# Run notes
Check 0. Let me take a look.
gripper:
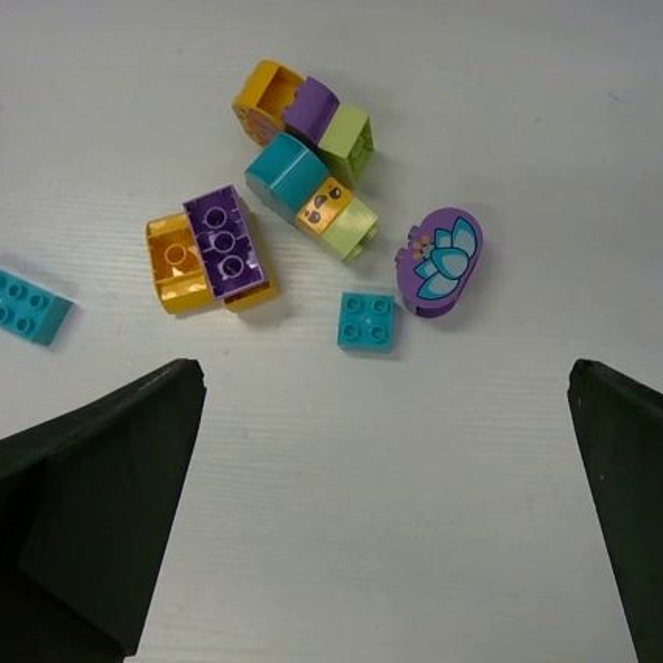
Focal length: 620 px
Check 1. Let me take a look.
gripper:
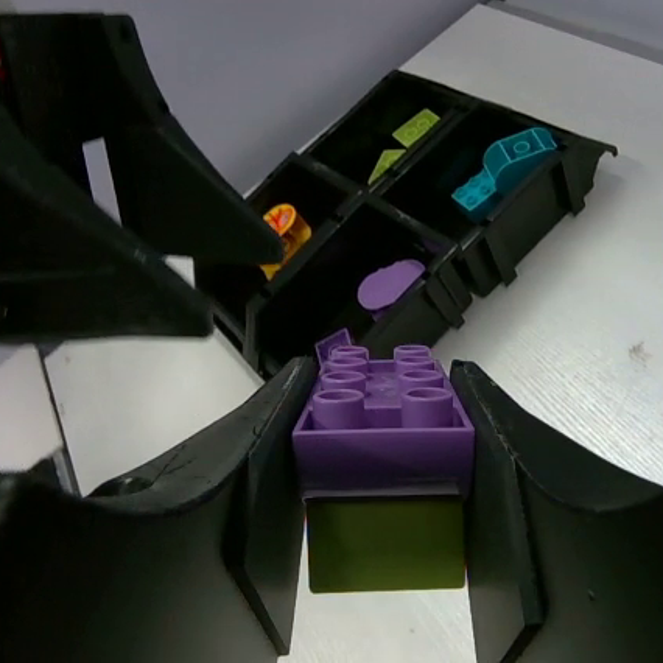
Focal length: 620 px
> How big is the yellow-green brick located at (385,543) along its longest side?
A ruler laid along the yellow-green brick located at (385,543) would read about 2.8 cm.
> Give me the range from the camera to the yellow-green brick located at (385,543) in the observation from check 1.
The depth of the yellow-green brick located at (385,543) in the observation from check 1 is 11.2 cm.
